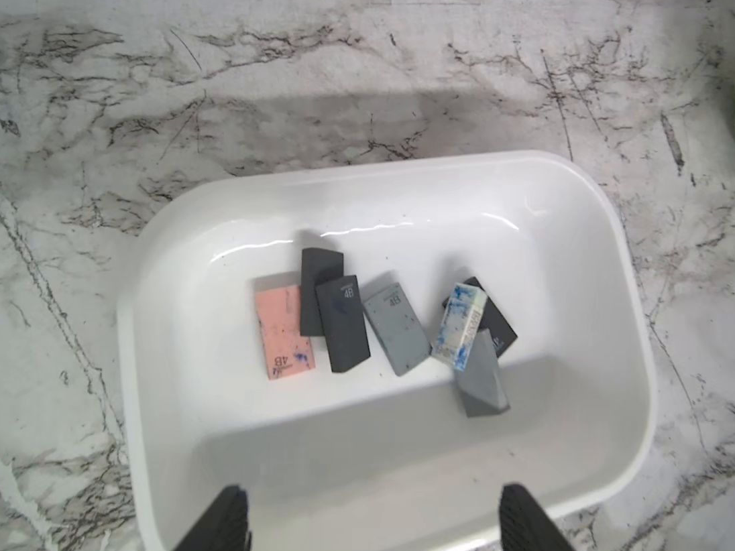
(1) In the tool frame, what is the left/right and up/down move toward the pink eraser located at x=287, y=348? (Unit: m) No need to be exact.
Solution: Left: 0.04 m; down: 0.06 m
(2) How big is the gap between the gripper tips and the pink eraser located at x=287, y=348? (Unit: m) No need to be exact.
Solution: 0.14 m
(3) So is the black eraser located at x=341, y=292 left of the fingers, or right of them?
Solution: Left
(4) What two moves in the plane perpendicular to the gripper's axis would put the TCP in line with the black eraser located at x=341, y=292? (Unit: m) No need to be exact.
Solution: Left: 0.01 m; down: 0.04 m
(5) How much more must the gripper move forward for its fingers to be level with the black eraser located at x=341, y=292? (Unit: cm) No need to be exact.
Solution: 14 cm
